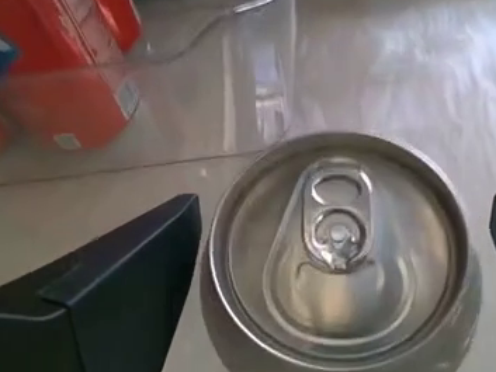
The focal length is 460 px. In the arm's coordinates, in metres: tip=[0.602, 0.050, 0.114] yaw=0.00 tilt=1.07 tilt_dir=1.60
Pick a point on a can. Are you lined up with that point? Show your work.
Can: at (343, 282)
Where the gripper would land if lowered straight down: (351, 212)
Gap right in the picture ~ -0.003 m
Gap up in the picture ~ -0.019 m
Picture right, in the arm's axes = (cos(yaw), sin(yaw)) = (cos(0.00), sin(0.00)) = (1.000, 0.000)
Picture up, in the arm's axes = (-sin(yaw), cos(yaw)) = (0.000, 1.000)
Move = gap right * picture right + gap up * picture up = -0.003 * (1.000, 0.000) + (-0.019) * (0.000, 1.000) = (-0.003, -0.019) m
Goal = tip + move = (0.602, 0.050) + (-0.003, -0.019) = (0.599, 0.031) m
Distance to move = sqrt((-0.003)**2 + (-0.019)**2) = 0.019 m
Lined up (within 0.02 m)? 0.019 < 0.02, so yes
